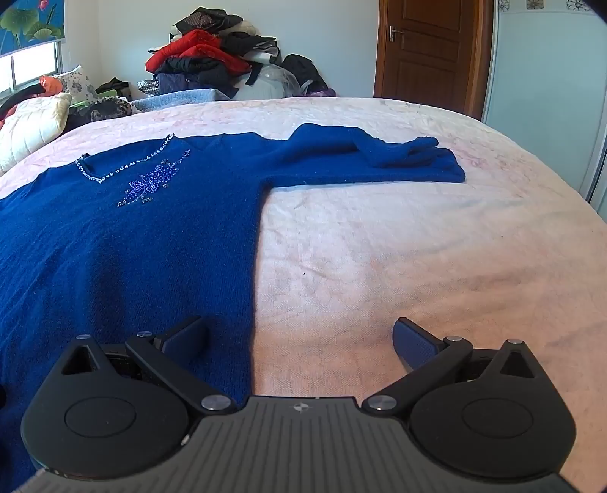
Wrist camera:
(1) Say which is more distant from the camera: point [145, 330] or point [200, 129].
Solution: point [200, 129]
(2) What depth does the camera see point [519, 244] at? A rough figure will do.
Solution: about 0.19 meters
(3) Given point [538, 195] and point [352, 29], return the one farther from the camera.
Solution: point [352, 29]
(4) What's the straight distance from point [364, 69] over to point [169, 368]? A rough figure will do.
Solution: about 2.42 meters
